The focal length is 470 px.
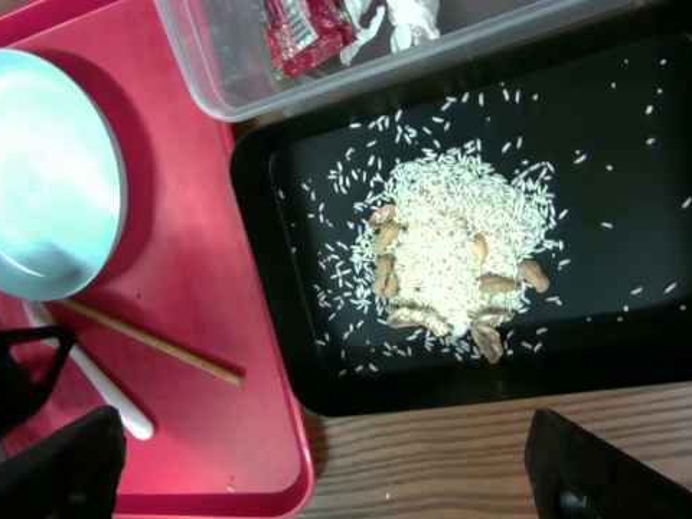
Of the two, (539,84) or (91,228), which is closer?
(539,84)

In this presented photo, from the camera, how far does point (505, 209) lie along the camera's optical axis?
28.3 cm

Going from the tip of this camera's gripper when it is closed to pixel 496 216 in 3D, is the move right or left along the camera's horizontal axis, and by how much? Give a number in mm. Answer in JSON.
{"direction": "right", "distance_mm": 95}

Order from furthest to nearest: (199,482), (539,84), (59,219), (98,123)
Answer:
(199,482), (59,219), (98,123), (539,84)

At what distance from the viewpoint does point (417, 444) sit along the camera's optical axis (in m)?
0.335

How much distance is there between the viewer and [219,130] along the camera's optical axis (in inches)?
12.33

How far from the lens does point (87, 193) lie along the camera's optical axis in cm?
34.2

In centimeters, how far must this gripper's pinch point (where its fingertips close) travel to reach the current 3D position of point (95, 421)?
4.3

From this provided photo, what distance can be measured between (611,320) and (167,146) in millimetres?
310

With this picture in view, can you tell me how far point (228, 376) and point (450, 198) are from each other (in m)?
0.209

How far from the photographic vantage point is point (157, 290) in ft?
1.155

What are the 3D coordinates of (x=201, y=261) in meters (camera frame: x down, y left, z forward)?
(0.002, 0.106, 0.338)

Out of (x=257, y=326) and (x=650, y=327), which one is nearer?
(x=650, y=327)

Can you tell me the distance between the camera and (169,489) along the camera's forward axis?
39.5 cm

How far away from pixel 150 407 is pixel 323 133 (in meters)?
0.264

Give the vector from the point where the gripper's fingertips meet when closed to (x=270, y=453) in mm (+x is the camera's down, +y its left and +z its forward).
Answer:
(117, 55, 269)

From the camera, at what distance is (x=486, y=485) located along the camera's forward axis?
330 millimetres

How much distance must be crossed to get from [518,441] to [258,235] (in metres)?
0.221

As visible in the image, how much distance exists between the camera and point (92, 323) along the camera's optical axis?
0.373 m

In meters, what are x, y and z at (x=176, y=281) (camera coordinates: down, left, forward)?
(0.017, 0.128, 0.347)

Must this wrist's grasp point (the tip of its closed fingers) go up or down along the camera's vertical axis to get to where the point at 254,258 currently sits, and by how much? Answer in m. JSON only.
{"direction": "up", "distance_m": 0.035}

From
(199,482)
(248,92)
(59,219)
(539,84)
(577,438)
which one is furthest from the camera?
(199,482)

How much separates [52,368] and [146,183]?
0.498 ft

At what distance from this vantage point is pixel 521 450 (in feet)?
1.047

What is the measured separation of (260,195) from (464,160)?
0.129 m

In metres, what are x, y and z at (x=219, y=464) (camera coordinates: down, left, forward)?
(0.168, 0.103, 0.377)

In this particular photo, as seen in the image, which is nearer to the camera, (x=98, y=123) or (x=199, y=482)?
(x=98, y=123)
